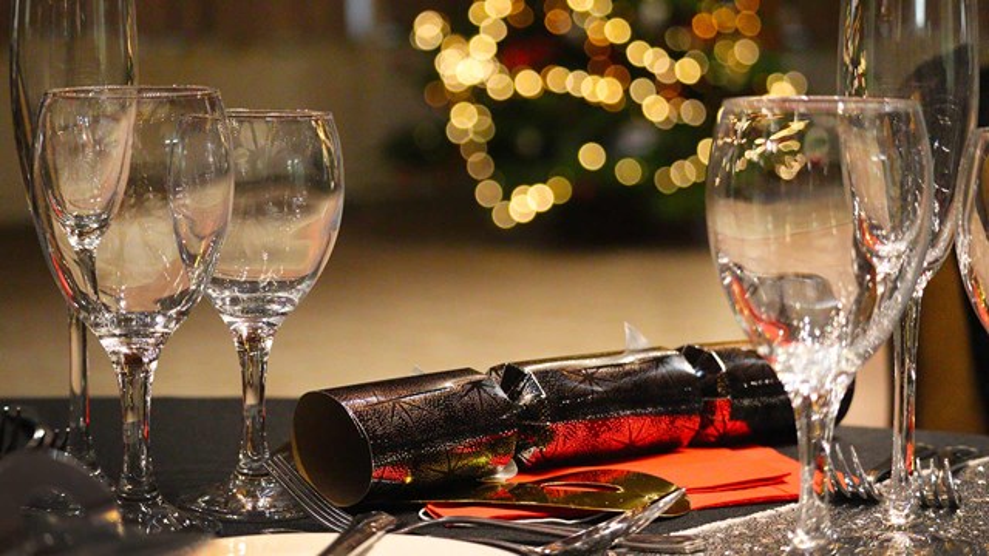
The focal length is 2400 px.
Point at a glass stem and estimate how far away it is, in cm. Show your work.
Location: (903, 414)
Edges: (900, 522), (915, 294)
Apparent span = √((915 - 900)² + (522 - 294)²) = 228 px
Actual span ≈ 9.7 cm
Depth = focal length · actual span / apparent span = 2400 · 9.7 / 228 = 102.1 cm
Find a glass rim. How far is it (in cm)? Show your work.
Location: (819, 102)
Edges: (722, 102), (920, 105)
Apparent span = √((920 - 722)² + (105 - 102)²) = 198 px
Actual span ≈ 6.9 cm
Depth = focal length · actual span / apparent span = 2400 · 6.9 / 198 = 83.6 cm
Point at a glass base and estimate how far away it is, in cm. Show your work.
Location: (246, 501)
Edges: (183, 501), (297, 502)
Apparent span = √((297 - 183)² + (502 - 501)²) = 114 px
Actual span ≈ 4.8 cm
Depth = focal length · actual span / apparent span = 2400 · 4.8 / 114 = 101.1 cm
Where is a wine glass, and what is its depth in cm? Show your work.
Location: (133, 238)
Edges: (127, 87), (142, 528)
Apparent span = √((142 - 127)² + (528 - 87)²) = 441 px
Actual span ≈ 17.5 cm
Depth = focal length · actual span / apparent span = 2400 · 17.5 / 441 = 95.2 cm
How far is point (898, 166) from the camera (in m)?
0.852
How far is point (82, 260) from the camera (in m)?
0.952
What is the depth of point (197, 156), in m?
0.946
